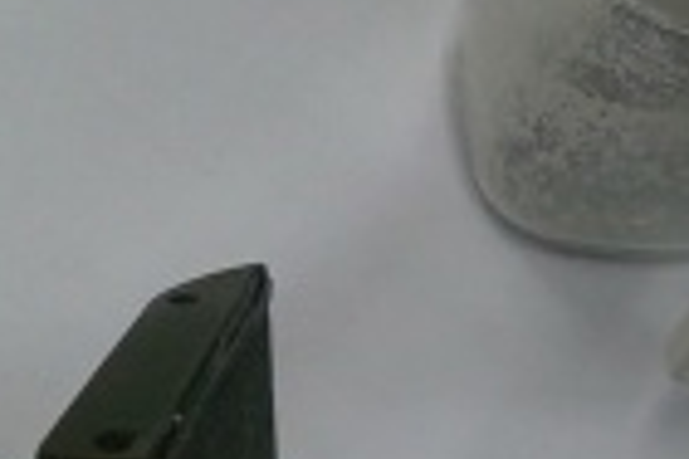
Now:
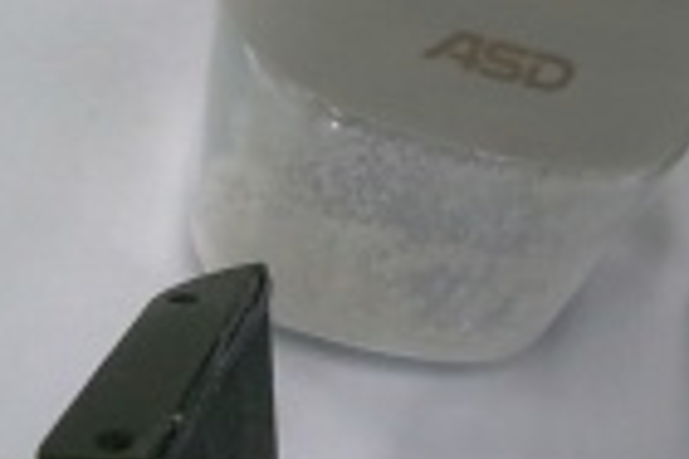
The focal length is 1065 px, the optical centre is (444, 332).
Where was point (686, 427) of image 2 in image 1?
out of view
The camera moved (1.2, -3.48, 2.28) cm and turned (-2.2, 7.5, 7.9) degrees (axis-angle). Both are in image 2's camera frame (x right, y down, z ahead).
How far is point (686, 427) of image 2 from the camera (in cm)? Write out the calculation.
In image 1: out of view, so can't triangulate
Depth ≈ 21.2 cm
